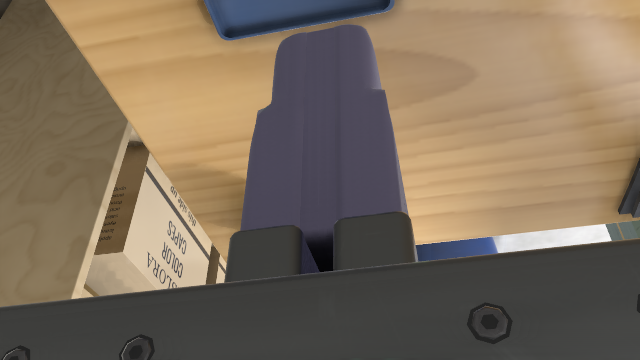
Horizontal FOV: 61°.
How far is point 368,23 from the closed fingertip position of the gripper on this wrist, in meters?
0.20

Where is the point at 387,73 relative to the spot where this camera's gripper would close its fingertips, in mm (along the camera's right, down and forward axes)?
(38, -46, 209)

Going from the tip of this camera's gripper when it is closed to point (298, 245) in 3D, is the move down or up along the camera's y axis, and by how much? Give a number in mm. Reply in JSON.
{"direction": "down", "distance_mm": 30}

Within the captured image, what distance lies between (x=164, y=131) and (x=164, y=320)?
0.33 metres

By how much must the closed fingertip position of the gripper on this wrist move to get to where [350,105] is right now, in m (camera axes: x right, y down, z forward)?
(0.001, 0.007, -0.032)

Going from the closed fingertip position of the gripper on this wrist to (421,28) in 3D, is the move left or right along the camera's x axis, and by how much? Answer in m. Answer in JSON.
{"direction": "right", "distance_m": 0.054}

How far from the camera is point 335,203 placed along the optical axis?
85 mm

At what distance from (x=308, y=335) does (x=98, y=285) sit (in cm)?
91.4

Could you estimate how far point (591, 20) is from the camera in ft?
1.01

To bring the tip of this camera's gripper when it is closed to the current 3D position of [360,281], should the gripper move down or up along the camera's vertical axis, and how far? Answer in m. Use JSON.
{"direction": "down", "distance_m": 0.033}

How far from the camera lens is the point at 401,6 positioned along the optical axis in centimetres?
30.2

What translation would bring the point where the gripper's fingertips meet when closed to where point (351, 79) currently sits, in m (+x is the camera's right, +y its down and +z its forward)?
(0.002, 0.002, -0.028)

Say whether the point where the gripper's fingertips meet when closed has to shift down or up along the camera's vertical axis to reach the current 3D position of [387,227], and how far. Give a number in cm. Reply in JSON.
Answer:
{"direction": "down", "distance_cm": 2.7}

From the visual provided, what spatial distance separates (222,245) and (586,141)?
12.23 inches

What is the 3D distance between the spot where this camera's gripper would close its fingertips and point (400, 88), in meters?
0.23

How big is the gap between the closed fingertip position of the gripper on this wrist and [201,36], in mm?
212

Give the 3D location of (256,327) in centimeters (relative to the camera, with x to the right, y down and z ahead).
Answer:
(-0.8, 1.8, 6.7)

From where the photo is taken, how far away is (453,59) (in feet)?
1.08

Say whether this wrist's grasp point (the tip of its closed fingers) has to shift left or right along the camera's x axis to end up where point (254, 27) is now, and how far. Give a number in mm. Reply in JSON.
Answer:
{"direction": "left", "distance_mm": 41}

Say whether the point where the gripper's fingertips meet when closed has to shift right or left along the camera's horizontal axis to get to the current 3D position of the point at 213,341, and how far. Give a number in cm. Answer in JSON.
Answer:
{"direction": "left", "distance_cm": 1.8}
